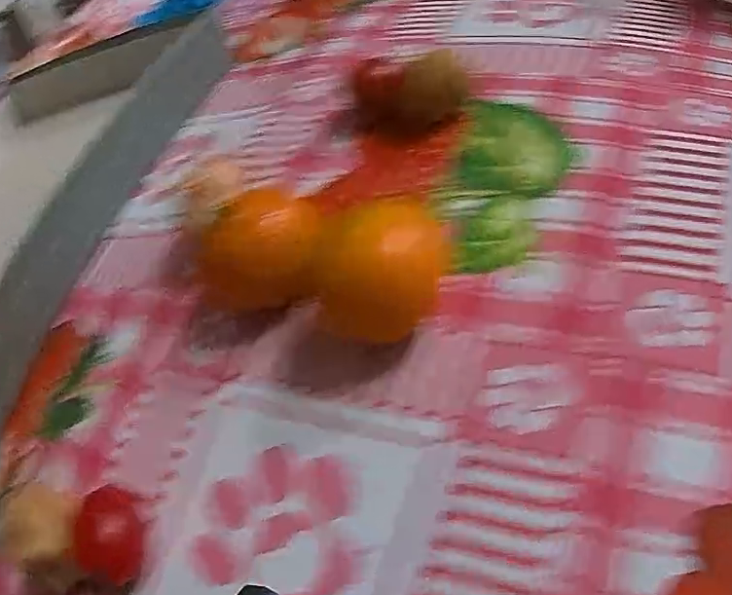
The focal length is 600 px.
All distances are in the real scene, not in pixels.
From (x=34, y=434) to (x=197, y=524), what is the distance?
0.286 feet

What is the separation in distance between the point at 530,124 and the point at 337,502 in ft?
0.449

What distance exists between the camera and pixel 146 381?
0.585ft

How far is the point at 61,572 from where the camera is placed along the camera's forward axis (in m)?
0.134

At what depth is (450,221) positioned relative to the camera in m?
0.175

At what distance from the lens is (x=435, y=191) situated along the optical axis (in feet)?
0.608

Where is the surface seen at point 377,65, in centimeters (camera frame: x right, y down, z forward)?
(0.0, -8.5, 21.1)

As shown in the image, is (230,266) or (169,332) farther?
(169,332)

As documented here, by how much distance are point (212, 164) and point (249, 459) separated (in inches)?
3.74

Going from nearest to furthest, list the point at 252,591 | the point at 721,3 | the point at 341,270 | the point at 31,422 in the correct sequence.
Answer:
the point at 252,591
the point at 341,270
the point at 31,422
the point at 721,3

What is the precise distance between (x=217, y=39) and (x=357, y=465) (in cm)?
23.7

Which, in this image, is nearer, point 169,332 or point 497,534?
point 497,534

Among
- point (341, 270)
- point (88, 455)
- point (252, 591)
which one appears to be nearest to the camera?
point (252, 591)

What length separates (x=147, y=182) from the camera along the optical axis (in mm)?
252

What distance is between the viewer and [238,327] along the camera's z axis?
0.581 ft

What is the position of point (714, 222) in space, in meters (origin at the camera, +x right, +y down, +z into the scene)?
(0.094, -0.025, 0.146)

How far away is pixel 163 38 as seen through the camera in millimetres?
300

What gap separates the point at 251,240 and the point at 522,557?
103 mm

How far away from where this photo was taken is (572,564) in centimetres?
10.6

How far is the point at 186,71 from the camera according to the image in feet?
0.872

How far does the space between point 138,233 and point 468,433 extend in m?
0.162

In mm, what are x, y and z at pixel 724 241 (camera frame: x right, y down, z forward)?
(95, -19, 142)
